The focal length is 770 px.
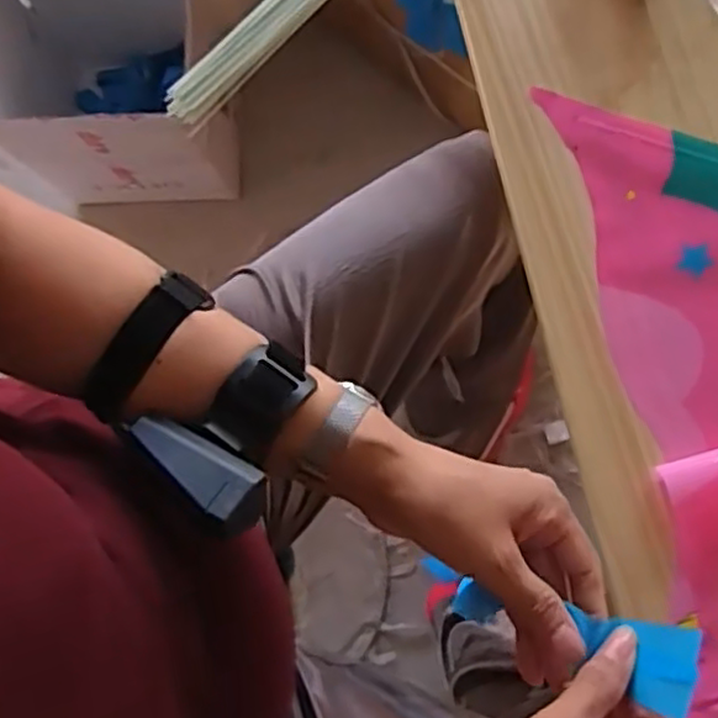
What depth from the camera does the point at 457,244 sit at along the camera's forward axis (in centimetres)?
61.1

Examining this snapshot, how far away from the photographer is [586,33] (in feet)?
1.915

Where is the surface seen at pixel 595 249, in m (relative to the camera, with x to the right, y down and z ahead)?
(0.177, -0.082, 0.549)

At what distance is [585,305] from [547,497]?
0.206m

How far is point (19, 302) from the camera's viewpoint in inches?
15.10

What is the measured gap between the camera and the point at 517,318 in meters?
0.721

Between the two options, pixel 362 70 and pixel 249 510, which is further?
pixel 362 70

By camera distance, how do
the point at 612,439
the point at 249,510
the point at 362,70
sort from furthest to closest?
the point at 362,70
the point at 612,439
the point at 249,510

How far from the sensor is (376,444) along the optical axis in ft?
1.248

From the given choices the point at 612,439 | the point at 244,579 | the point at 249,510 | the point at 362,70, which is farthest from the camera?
the point at 362,70

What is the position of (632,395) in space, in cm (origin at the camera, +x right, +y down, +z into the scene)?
(20.2, 2.6, 54.0)

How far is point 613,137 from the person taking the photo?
22.18 inches

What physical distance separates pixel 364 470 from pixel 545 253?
26.2 cm

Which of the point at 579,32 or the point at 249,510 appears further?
the point at 579,32

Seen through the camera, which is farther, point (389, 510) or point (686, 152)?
point (686, 152)

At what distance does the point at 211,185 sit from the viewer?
3.726ft

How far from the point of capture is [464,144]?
63.8 cm

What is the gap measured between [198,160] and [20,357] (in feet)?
2.272

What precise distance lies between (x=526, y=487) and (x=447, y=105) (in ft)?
2.476

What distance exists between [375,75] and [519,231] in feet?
2.086

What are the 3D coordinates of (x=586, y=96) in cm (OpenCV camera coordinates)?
(17.9, -20.5, 57.2)

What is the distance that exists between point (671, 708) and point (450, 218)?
0.386 meters

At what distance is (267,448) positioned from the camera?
1.294 ft
